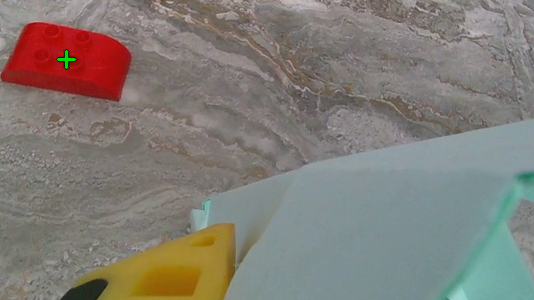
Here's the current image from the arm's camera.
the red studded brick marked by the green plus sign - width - 3.6 centimeters.
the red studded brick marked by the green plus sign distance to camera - 19.2 centimeters.
